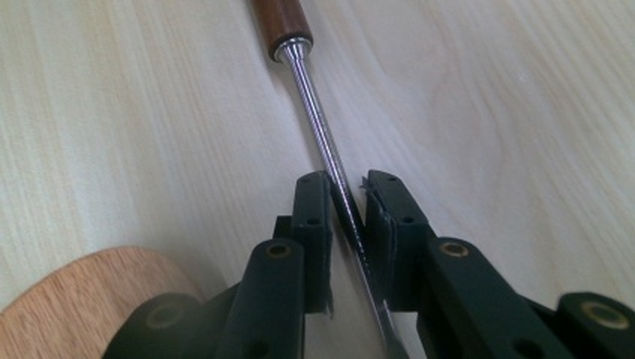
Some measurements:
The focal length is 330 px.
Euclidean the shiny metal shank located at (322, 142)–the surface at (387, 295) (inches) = 2.2
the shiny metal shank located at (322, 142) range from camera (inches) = 4.5
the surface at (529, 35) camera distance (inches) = 5.1
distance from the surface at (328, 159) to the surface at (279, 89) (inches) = 1.5
